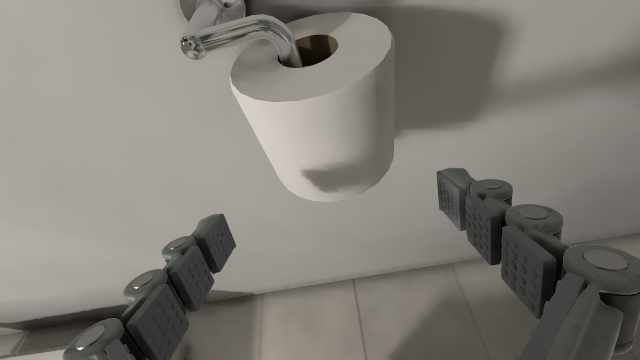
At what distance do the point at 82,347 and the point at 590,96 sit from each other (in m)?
0.47

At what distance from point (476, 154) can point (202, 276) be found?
37.3 centimetres

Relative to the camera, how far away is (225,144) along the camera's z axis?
318 millimetres

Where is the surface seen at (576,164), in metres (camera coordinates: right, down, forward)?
(0.388, -0.023, 0.406)

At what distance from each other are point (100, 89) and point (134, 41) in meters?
0.07

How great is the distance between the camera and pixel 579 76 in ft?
0.94

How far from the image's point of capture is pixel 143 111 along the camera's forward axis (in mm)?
275

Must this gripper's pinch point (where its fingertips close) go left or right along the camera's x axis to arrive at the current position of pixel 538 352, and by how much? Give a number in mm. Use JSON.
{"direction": "right", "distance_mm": 37}

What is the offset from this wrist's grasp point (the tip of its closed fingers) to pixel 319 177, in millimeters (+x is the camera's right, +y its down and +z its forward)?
(-6, -19, 40)

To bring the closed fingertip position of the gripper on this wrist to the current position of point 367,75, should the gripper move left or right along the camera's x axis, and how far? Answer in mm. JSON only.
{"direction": "right", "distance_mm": 20}

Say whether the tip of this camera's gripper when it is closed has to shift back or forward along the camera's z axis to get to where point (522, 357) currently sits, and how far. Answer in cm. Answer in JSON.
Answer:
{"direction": "back", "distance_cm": 9.7}

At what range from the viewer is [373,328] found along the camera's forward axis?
0.63 meters

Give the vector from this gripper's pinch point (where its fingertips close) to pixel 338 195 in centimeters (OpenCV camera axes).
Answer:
(0.9, -0.5, 5.7)

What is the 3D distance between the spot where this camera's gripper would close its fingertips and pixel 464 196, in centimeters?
6.7

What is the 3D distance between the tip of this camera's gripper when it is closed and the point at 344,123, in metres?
0.05

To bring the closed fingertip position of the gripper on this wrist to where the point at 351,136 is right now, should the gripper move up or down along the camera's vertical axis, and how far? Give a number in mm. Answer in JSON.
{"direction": "up", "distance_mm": 43}

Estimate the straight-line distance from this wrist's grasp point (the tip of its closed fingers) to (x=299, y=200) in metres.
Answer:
0.27

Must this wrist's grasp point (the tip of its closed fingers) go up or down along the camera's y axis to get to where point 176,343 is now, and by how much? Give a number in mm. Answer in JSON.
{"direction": "down", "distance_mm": 44}

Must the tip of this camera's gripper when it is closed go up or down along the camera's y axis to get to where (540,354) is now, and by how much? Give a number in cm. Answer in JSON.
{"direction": "down", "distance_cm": 1.7}

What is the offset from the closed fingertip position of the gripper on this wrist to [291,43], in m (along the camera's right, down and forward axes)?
(-0.022, -0.099, 0.014)
